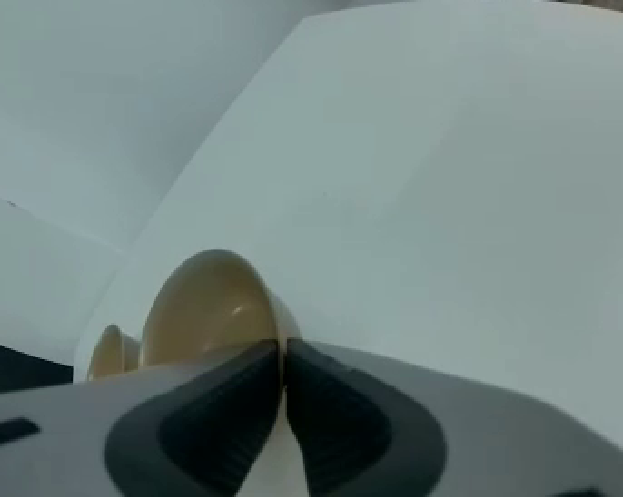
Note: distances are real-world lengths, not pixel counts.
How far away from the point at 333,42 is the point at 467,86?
0.191m

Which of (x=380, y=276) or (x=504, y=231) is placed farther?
(x=380, y=276)

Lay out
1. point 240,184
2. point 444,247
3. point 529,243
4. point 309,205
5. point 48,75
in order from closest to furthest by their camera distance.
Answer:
1. point 529,243
2. point 444,247
3. point 309,205
4. point 240,184
5. point 48,75

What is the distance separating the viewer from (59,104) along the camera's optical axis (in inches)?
13.77

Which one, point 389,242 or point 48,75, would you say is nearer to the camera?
point 389,242

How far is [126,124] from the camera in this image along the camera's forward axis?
0.443 meters

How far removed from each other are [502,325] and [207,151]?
384 mm

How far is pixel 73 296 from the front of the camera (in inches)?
16.50

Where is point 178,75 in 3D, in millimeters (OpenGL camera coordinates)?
(-261, 343, -439)

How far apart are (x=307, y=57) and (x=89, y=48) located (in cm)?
42.4

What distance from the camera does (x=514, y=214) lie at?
0.369 feet

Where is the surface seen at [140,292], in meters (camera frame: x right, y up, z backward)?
(-0.231, -0.067, -0.334)

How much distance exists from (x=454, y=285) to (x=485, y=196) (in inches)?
1.82

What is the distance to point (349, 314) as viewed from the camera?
0.490ft

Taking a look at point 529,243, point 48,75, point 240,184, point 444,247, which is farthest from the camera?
point 48,75

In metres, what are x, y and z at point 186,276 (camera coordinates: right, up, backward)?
(-0.078, -0.019, -0.161)

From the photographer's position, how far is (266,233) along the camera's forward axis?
21.6 cm

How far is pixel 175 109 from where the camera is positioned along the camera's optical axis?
47.7 centimetres

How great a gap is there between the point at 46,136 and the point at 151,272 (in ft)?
1.301

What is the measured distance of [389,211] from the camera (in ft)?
0.509

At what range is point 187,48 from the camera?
1.357ft

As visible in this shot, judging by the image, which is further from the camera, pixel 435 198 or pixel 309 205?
pixel 309 205

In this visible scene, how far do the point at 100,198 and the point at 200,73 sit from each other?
13.69 inches
